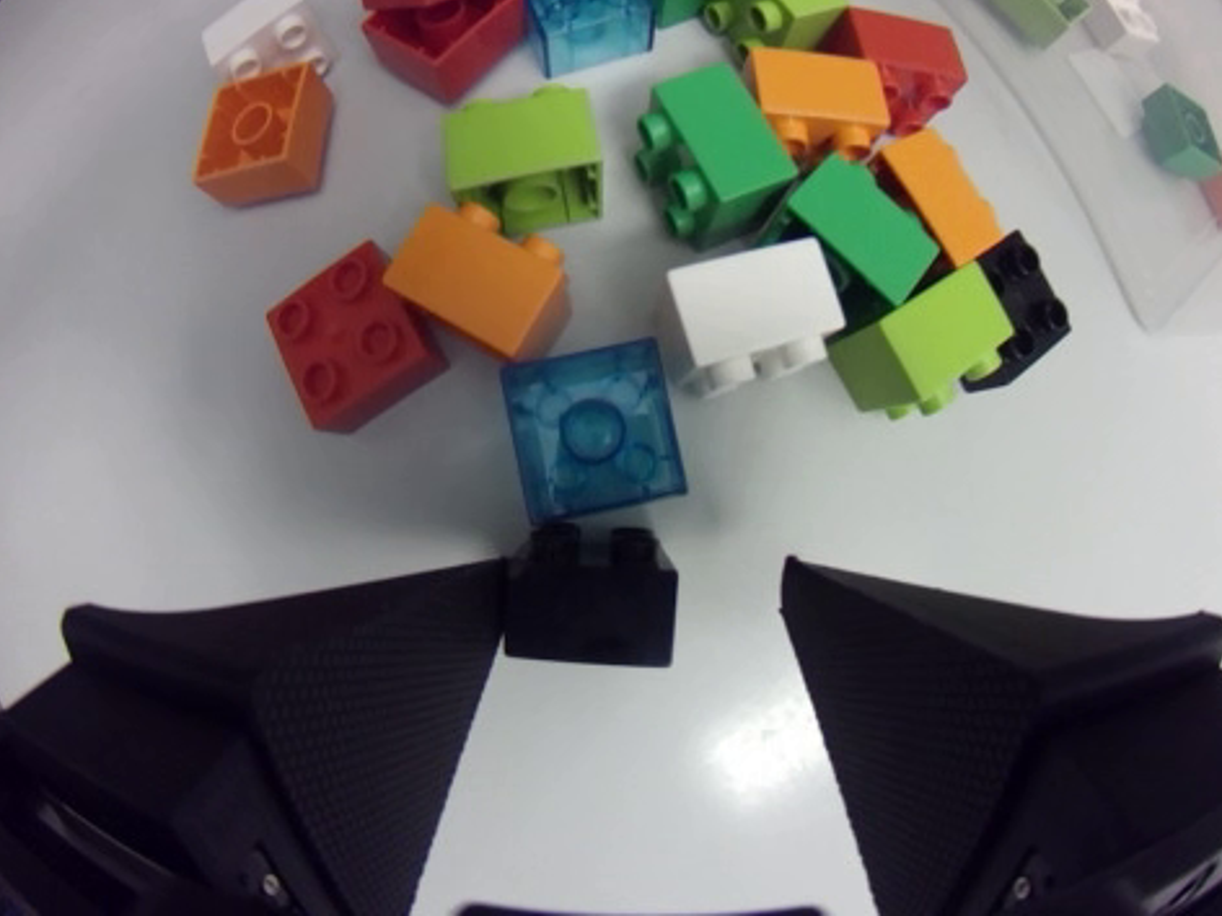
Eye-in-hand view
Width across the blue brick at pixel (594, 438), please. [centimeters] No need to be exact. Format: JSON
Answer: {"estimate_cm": 3}
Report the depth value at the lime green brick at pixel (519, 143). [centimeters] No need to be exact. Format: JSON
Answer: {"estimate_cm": 11}
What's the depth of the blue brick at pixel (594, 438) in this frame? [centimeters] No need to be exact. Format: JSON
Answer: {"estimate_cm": 11}
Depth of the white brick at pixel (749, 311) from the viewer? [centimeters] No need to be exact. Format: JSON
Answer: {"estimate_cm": 11}
